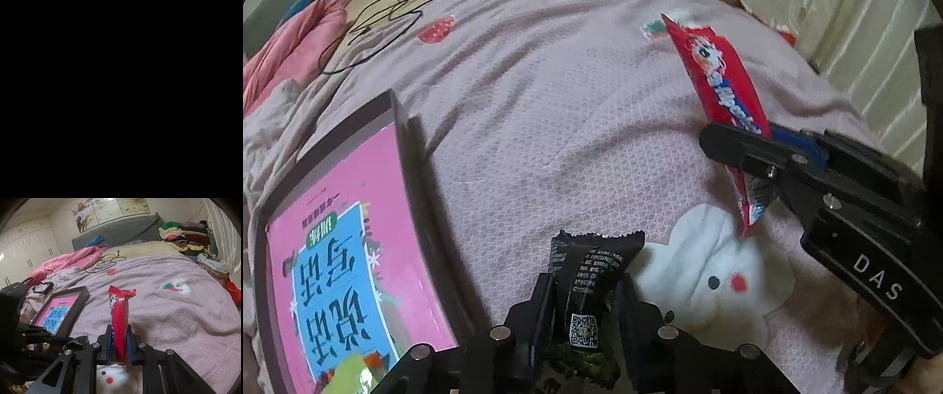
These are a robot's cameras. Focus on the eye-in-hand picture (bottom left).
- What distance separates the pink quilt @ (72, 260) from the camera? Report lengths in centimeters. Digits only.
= 77.8
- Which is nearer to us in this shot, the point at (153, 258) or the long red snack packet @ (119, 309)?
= long red snack packet @ (119, 309)
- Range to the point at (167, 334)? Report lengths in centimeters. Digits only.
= 13.4
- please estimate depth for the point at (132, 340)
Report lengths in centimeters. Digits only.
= 8.6
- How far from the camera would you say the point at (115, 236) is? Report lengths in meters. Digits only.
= 1.577
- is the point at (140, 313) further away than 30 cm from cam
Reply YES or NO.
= NO
